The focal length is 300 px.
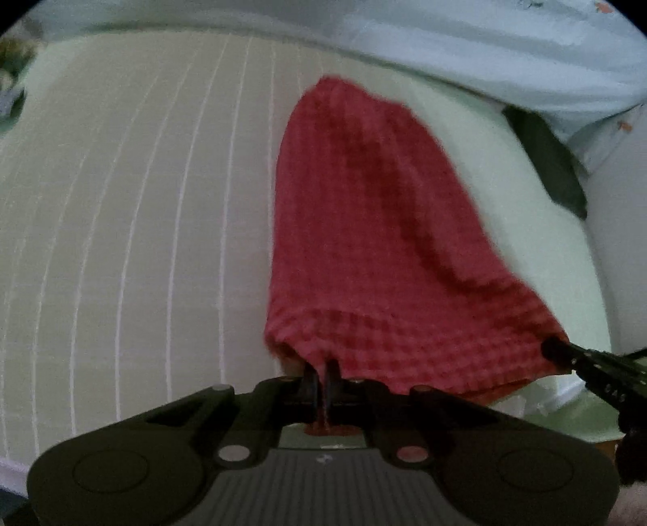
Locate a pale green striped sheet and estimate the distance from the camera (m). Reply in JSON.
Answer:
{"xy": [134, 227], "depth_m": 0.195}

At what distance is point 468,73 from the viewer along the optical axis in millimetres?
399

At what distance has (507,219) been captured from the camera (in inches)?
14.63

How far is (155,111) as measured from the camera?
23.9 centimetres

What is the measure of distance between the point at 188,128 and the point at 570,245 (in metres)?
0.68

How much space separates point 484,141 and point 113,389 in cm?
61.6

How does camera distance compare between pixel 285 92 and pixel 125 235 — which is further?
pixel 285 92

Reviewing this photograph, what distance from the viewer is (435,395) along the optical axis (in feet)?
0.27

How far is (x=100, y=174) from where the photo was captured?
19.7cm

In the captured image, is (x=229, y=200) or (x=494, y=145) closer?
(x=229, y=200)

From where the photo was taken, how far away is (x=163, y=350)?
0.573ft

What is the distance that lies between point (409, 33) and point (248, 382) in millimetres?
518

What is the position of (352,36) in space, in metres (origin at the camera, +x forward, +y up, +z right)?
(0.354, 0.385, 0.045)

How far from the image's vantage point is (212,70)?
0.29 meters

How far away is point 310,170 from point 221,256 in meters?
0.10

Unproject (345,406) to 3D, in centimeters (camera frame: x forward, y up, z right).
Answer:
(8.5, -3.8, 0.6)

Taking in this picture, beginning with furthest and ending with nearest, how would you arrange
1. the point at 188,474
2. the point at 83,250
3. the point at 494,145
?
the point at 494,145, the point at 83,250, the point at 188,474

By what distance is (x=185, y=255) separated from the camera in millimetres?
203
